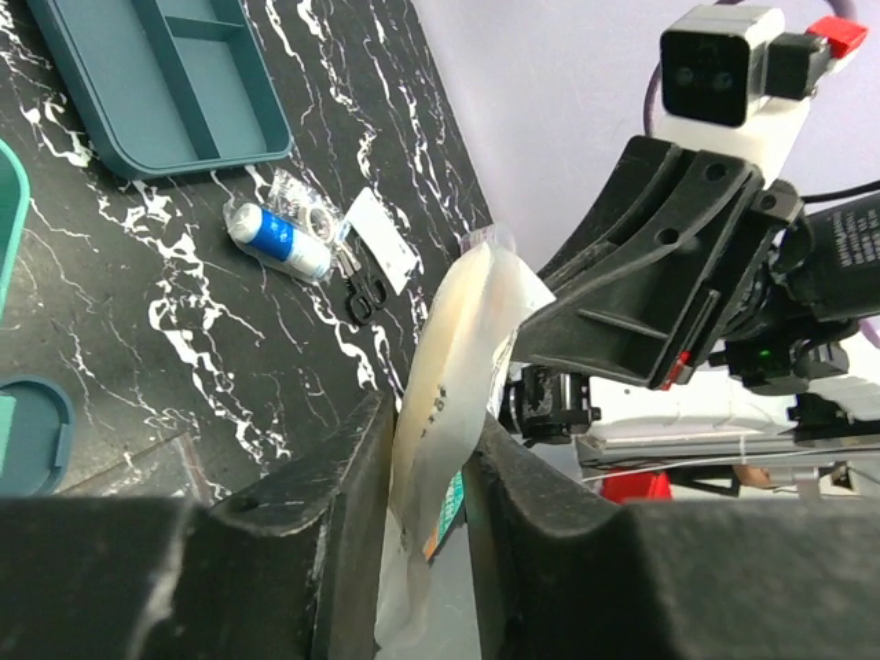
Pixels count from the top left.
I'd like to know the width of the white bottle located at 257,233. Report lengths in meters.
I'd say 0.035 m.
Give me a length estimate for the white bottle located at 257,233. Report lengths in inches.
I'd say 3.8 in.
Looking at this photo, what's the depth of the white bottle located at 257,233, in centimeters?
The white bottle located at 257,233 sits about 40.1 cm away.
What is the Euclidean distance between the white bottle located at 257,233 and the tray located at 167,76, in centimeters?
Approximately 12.8 cm.
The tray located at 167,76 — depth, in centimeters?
I'd say 38.6 cm.
